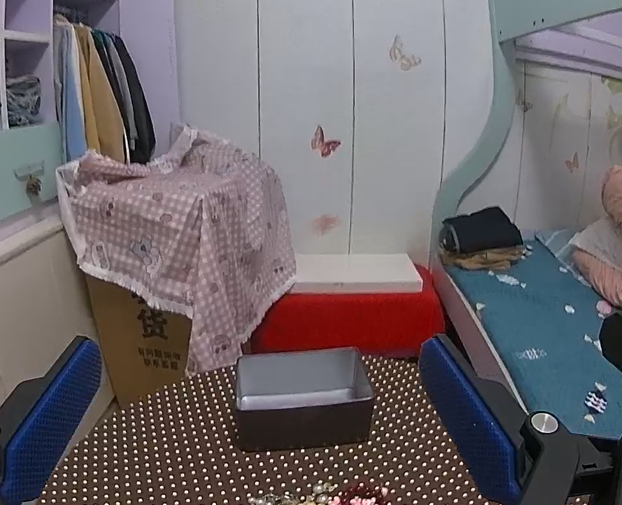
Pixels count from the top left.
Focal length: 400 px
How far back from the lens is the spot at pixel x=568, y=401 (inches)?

31.1

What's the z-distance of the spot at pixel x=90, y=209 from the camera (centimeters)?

99.5

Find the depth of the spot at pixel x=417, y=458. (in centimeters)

38.4

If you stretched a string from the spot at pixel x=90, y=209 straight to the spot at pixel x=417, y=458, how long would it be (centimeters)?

101.8

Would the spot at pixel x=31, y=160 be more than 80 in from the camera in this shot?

no

